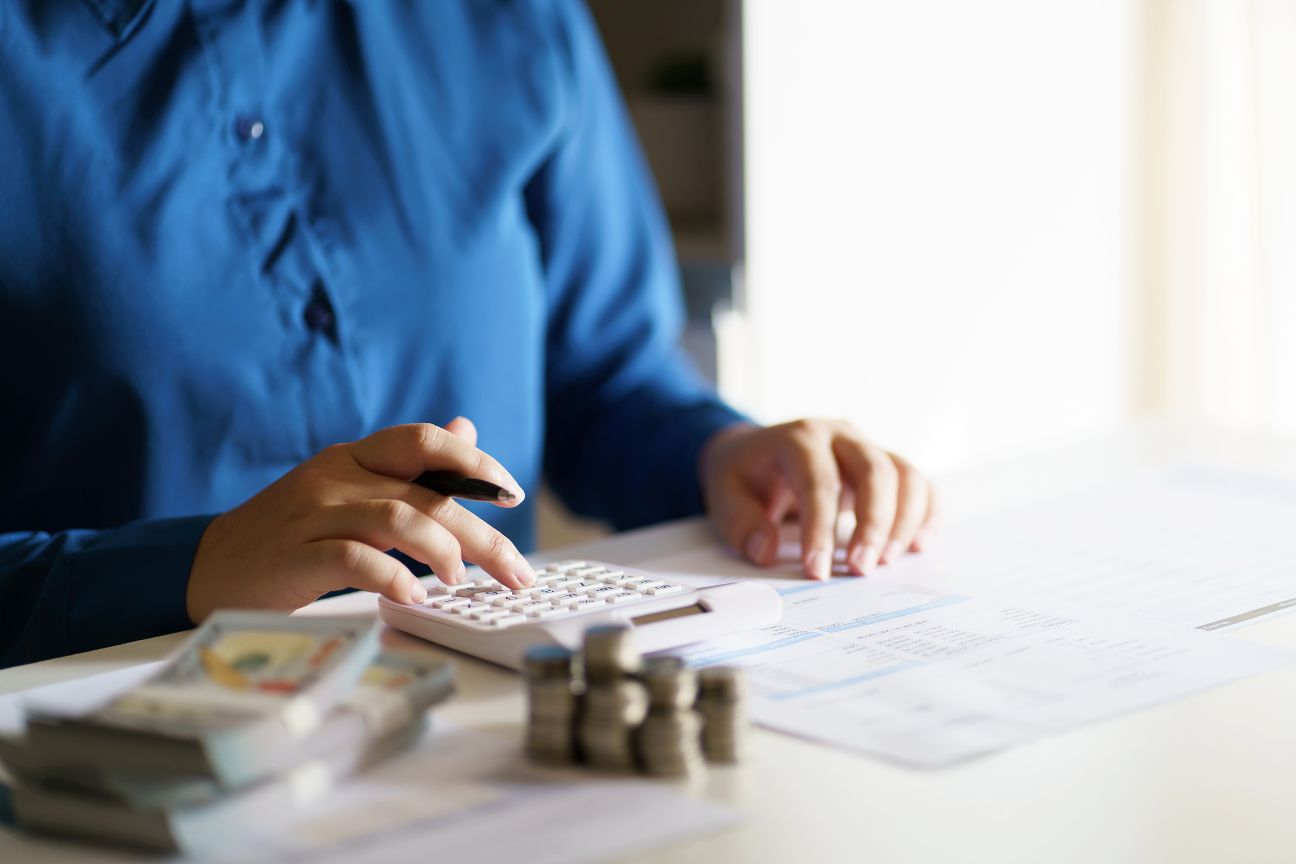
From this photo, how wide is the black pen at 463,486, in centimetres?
1.0 centimetres
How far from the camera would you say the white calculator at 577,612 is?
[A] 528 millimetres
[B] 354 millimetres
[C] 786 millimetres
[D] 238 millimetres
C
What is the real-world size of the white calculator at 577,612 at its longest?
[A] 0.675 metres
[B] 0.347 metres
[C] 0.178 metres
C
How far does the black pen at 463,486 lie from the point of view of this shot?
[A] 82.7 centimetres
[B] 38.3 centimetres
A
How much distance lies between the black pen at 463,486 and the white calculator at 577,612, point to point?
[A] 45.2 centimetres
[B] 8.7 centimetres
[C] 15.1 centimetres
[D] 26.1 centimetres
B
